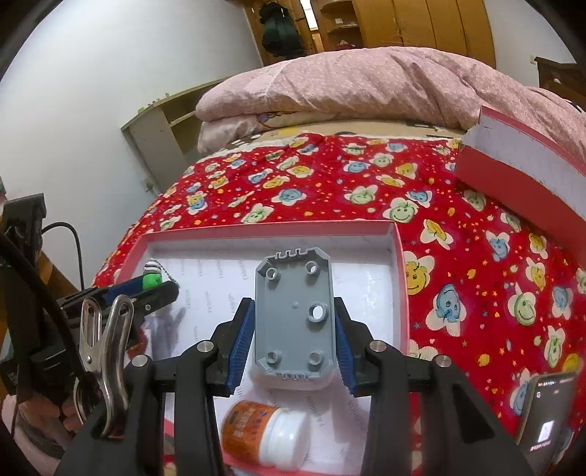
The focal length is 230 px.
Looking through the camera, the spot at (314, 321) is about 0.10 m away.
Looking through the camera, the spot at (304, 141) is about 0.38 m away.
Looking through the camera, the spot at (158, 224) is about 0.31 m away.
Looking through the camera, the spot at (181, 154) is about 1.10 m away.
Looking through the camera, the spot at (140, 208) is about 1.22 m away.
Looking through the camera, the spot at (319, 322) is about 0.10 m away.
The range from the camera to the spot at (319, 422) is 0.11 m.
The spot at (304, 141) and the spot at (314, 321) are 0.36 m apart.
